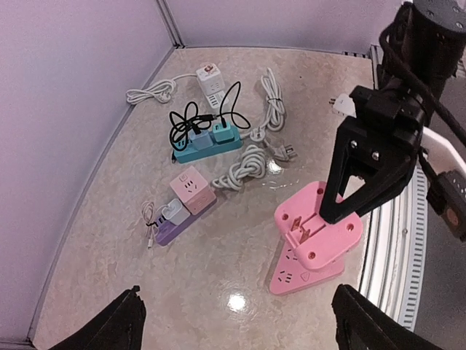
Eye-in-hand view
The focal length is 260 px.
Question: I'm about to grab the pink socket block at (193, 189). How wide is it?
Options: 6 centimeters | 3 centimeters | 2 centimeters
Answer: 6 centimeters

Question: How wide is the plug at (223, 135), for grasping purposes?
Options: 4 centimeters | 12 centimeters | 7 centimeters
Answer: 4 centimeters

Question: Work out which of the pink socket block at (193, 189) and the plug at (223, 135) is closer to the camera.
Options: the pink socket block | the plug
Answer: the pink socket block

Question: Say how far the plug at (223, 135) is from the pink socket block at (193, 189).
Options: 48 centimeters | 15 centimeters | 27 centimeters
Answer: 15 centimeters

